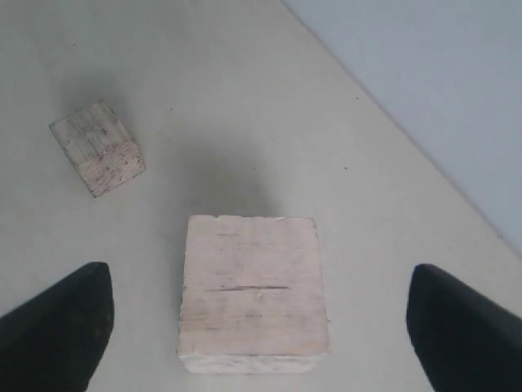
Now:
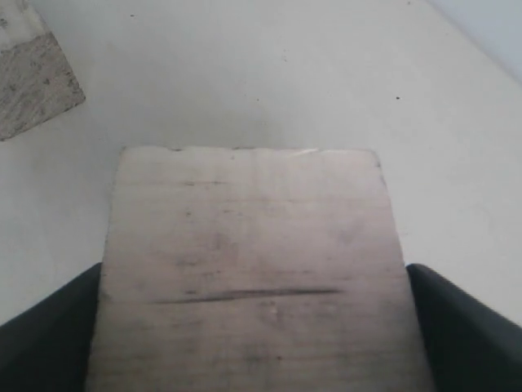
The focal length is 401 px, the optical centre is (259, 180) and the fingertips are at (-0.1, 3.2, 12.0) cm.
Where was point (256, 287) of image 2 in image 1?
[252, 284]
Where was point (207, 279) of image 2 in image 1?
[230, 280]
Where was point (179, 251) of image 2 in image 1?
[217, 267]
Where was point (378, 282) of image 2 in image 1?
[307, 284]
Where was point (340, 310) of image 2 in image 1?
[289, 296]
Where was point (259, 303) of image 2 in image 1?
[253, 292]
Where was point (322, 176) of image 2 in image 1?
[286, 232]
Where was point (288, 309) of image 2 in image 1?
[266, 295]
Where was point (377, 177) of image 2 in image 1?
[313, 233]
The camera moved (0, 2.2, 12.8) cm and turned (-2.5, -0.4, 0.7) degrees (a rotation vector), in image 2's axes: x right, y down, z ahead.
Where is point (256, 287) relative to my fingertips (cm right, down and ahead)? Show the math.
Match in image 1: (252, 284)
Lens distortion: small, but there's too little parallax to triangulate reliably
Estimated depth: about 10.3 cm
Right of the camera = (x - centre x) * depth / focal length = (256 - 259) * 10.3 / 401 = -0.1 cm
Down from the camera = (y - centre y) * depth / focal length = (287 - 180) * 10.3 / 401 = 2.7 cm
Offset = (right, down, depth) - fingertips = (-0.1, 2.7, 10.3) - (-0.1, 3.2, 12.0) = (0.0, -0.5, -1.7) cm
Between the fingers? maybe
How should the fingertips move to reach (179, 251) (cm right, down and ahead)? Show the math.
Match in image 1: (217, 267)
Lens distortion: small
With the camera's turn undone = (217, 267) rotated by (2.5, 0.4, -0.7) degrees = (221, 249)
Parallax in x = 221 - 179 = 42 px
Pixels from centre = 221 - 259 = -38 px
Depth = (focal length * move right - pixels from centre * move ahead) / parallax = (401 * 0 - (-38) * 12.8) / 42 = (0 - (-486.4)) / 42 = 486.4 / 42 = 11.6 cm
Right of the camera = (x - centre x) * depth / focal length = (179 - 259) * 11.6 / 401 = -2.3 cm
Down from the camera = (y - centre y) * depth / focal length = (251 - 180) * 11.6 / 401 = 2.1 cm
Offset = (right, down, depth) - fingertips = (-2.3, 2.1, 11.6) - (-0.1, 3.2, 12.0) = (-2.2, -1.1, -0.4) cm
Between the fingers? maybe
